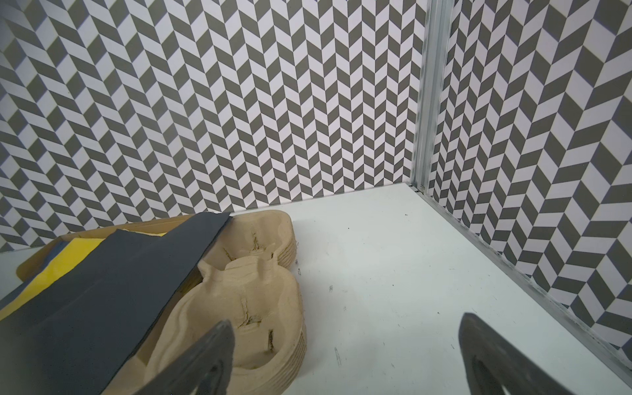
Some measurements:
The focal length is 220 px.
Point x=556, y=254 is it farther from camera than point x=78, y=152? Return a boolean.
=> false
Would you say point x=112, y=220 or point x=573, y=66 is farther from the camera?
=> point x=112, y=220
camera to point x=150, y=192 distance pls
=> 42.3 centimeters
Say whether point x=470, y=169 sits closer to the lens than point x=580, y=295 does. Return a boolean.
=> false
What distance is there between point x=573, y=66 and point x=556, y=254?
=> 21.7 centimeters
